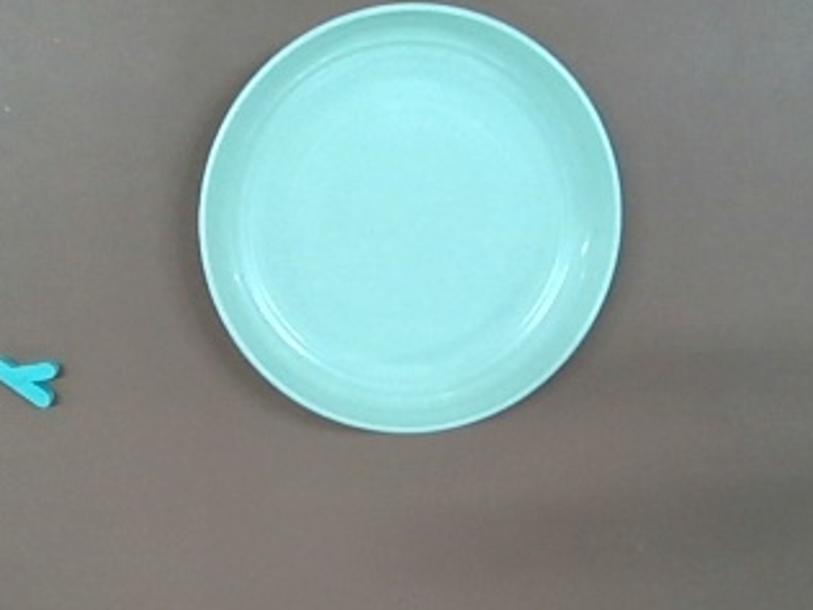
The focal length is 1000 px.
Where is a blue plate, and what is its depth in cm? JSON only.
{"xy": [410, 194], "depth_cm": 48.3}
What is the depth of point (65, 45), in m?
0.464
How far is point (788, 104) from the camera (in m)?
0.481
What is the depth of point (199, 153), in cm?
47.9
